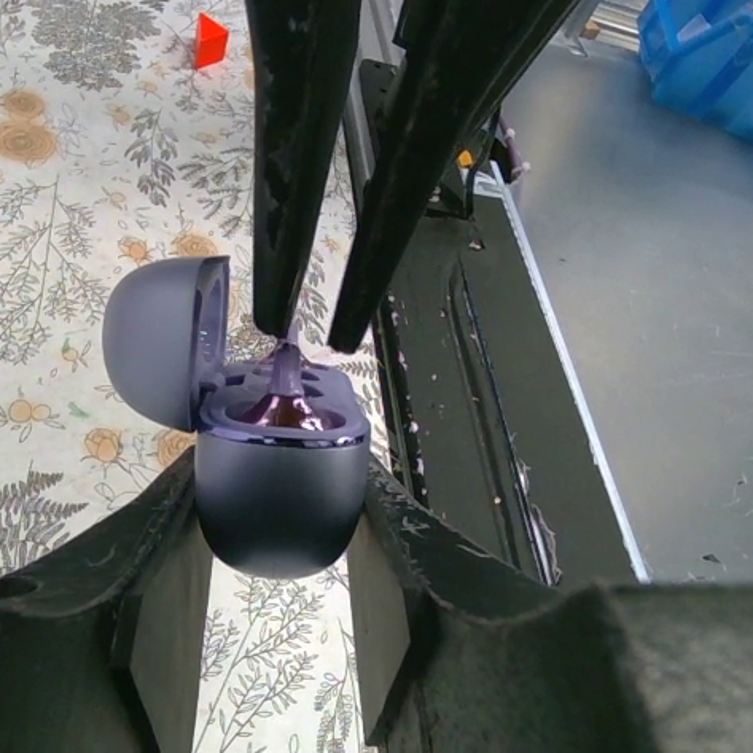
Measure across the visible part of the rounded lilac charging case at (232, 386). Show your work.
True size ≈ 5.3 cm
Edge pixels: (158, 262), (336, 557)
Size in pixels = √((336 - 158)² + (557 - 262)²) = 345 px
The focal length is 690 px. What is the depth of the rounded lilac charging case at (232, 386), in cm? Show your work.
Distance from the camera = focal length × true size / size in pixels = 690 × 5.3 / 345 = 10.6 cm
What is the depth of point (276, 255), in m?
0.09
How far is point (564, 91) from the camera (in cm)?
71.3
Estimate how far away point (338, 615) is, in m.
0.32
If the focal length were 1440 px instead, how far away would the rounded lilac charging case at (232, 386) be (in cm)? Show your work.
Distance from the camera = focal length × true size / size in pixels = 1440 × 5.3 / 345 = 22.1 cm
